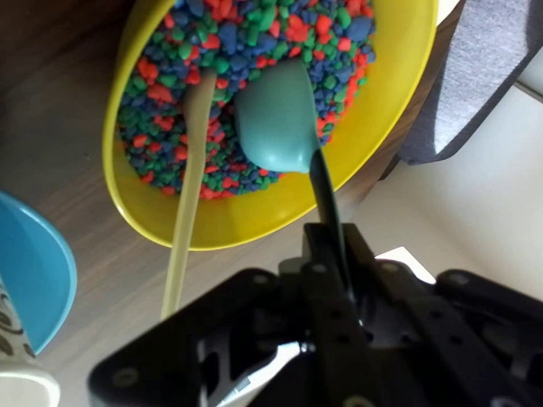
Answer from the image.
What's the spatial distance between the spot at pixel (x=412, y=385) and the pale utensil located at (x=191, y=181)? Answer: around 12.7 centimeters
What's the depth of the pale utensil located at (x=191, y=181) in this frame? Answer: around 18.4 centimeters
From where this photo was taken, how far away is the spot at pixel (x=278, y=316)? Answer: around 12.1 centimeters
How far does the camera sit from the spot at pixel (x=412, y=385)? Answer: around 8.5 centimeters
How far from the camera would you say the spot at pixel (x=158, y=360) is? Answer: around 8.7 centimeters
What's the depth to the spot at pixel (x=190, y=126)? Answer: around 18.8 centimeters
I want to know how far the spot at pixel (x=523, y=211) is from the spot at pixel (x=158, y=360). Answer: around 162.7 centimeters
